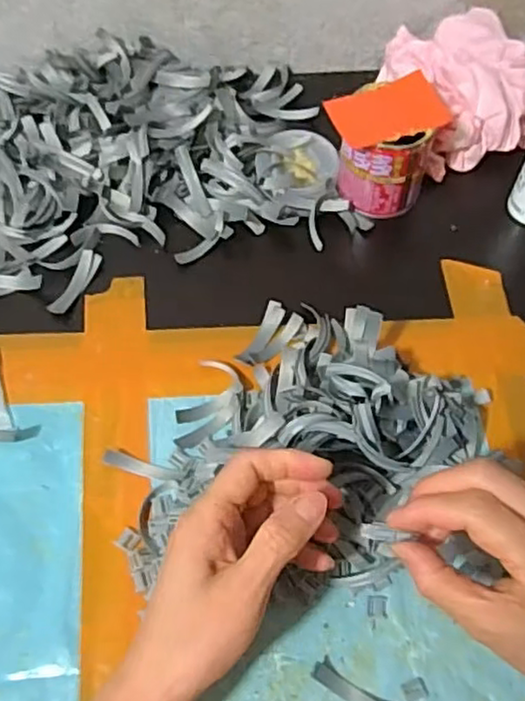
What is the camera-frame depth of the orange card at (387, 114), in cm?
45.8
